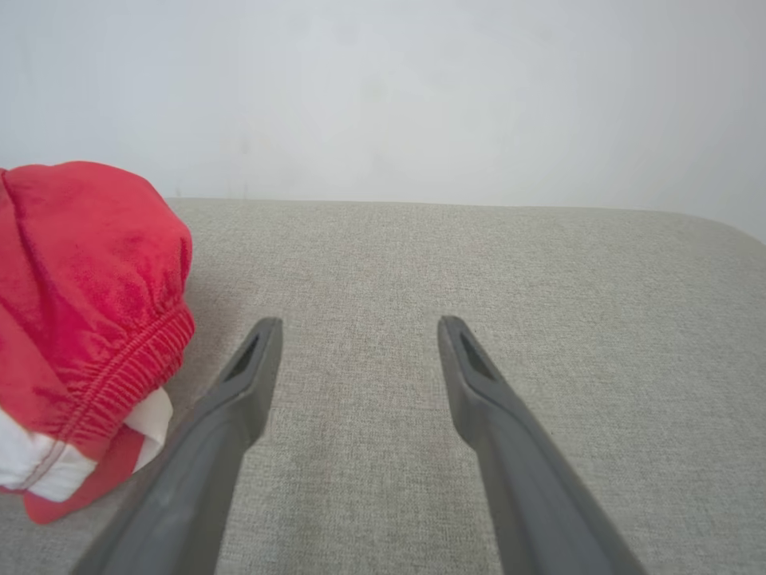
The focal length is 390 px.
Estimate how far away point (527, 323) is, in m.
0.228
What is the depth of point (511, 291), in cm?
25.3
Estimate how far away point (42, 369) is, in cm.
12.1
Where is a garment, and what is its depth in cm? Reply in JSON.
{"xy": [46, 319], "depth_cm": 13.3}
